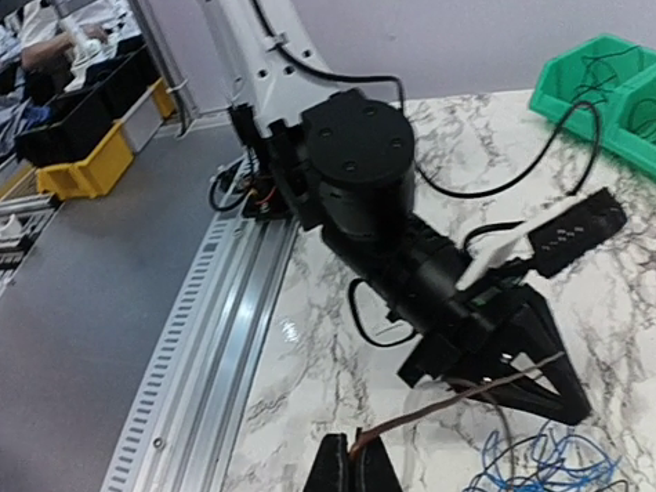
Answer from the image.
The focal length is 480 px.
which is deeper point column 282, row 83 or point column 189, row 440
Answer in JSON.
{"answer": "point column 189, row 440"}
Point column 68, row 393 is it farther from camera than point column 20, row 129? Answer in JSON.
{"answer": false}
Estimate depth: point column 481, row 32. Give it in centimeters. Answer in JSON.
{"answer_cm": 66.7}
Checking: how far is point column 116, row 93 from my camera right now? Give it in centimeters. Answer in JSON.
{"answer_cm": 76.0}
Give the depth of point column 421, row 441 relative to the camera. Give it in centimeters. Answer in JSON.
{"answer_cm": 34.8}
